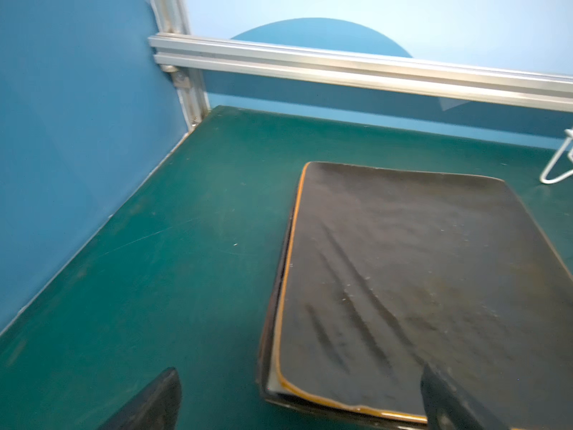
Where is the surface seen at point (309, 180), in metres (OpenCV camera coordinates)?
(0.022, -0.027, 0.220)

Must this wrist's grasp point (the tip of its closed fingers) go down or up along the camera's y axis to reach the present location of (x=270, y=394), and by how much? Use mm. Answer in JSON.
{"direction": "down", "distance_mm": 26}

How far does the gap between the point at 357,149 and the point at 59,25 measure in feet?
1.139

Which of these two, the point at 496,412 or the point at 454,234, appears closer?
the point at 496,412

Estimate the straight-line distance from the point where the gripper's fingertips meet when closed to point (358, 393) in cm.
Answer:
4.7

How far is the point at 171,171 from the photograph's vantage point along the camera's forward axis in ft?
1.009

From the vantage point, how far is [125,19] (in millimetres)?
335

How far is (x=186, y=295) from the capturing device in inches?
7.58

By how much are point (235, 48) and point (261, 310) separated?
0.324 metres

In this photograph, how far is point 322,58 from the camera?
32.8 cm

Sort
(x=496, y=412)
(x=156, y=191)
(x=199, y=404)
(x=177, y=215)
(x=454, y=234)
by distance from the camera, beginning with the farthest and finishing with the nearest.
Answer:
(x=156, y=191) → (x=177, y=215) → (x=454, y=234) → (x=496, y=412) → (x=199, y=404)

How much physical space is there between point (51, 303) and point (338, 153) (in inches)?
12.81

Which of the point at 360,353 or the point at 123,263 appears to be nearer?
the point at 360,353

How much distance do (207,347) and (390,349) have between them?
120mm

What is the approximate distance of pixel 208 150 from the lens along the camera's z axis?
338 millimetres

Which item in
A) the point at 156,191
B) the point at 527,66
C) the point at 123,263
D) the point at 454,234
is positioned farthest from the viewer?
the point at 527,66

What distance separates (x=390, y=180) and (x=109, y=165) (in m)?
0.337

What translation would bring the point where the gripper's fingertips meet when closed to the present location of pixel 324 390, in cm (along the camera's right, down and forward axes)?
(1.5, 2.4, 2.5)

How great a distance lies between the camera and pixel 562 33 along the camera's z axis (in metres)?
0.289

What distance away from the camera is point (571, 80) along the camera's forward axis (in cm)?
27.1

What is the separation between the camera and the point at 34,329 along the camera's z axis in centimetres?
18.0

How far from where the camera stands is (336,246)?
0.173 m

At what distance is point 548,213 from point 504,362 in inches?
8.89

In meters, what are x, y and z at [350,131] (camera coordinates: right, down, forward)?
(0.100, -0.117, 0.375)

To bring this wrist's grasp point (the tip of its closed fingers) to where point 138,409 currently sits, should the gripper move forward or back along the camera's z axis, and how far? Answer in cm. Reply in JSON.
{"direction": "back", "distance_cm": 2.7}

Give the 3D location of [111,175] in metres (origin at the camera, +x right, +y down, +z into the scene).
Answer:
(-0.222, -0.045, 0.325)

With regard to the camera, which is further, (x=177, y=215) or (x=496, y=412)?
(x=177, y=215)
